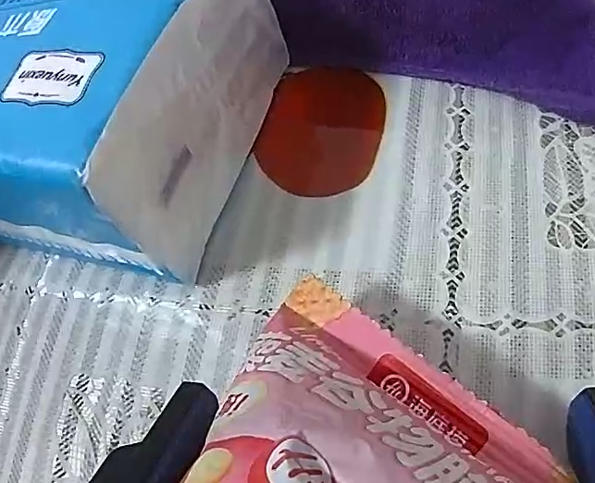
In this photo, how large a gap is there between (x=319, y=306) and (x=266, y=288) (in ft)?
0.104

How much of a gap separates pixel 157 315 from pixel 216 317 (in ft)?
0.057

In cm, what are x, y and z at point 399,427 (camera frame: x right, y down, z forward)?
(1.5, 2.9, 8.5)

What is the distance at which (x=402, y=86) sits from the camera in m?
0.170

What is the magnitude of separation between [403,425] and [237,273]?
75 mm

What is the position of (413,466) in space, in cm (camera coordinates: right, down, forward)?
(1.6, 3.3, 7.8)

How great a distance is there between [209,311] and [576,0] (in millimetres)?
135

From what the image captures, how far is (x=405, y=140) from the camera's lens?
160mm

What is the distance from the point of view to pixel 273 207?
15.8 cm

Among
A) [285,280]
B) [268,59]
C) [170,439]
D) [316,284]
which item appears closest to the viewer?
[170,439]

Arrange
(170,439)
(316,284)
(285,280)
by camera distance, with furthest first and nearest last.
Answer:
(285,280) > (316,284) > (170,439)

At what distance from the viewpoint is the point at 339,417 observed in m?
0.083

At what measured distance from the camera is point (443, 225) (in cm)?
14.3

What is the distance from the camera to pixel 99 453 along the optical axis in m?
0.131

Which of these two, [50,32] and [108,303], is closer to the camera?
[50,32]

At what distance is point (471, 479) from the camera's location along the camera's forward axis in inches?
3.14

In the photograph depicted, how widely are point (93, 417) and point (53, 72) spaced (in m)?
0.085

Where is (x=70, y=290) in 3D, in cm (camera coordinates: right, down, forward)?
(-6.8, 1.4, 16.0)

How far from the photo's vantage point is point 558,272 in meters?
0.128

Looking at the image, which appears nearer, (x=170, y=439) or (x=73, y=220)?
(x=170, y=439)

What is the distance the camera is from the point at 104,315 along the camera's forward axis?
0.500 ft

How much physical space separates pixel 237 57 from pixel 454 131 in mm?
65
